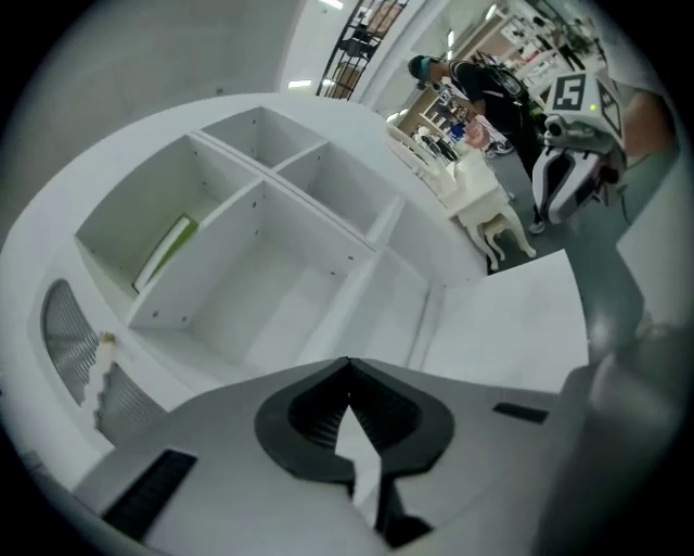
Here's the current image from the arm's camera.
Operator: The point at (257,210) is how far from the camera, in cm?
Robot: 37.6
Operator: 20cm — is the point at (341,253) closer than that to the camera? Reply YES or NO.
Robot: NO.
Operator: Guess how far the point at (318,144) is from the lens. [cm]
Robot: 41.8
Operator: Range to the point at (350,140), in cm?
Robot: 93.4
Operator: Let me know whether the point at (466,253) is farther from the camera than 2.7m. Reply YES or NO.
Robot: NO.
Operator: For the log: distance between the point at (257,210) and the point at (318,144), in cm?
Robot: 27.5
